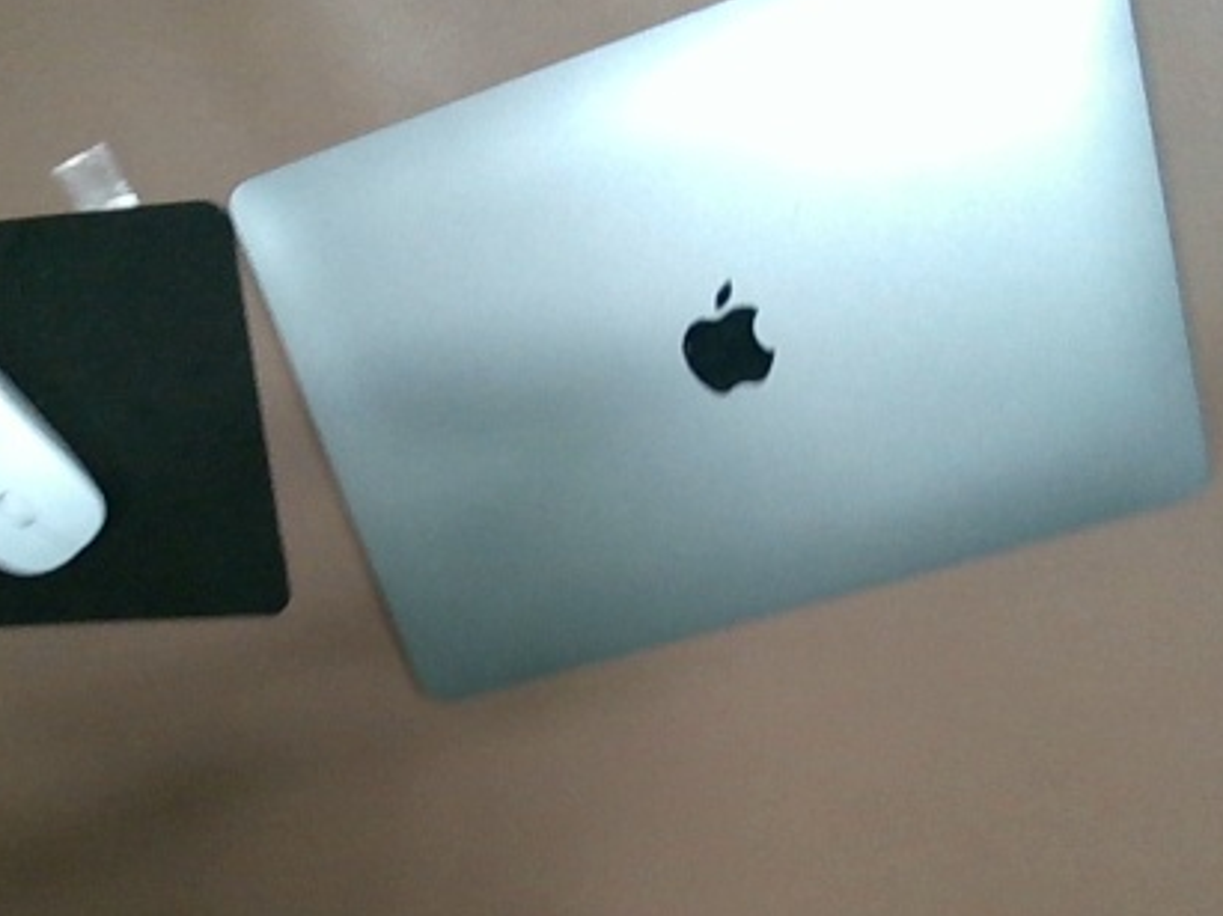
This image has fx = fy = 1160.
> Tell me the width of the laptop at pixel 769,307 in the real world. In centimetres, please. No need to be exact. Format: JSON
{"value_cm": 21}
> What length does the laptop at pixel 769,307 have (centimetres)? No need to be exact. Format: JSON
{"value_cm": 30}
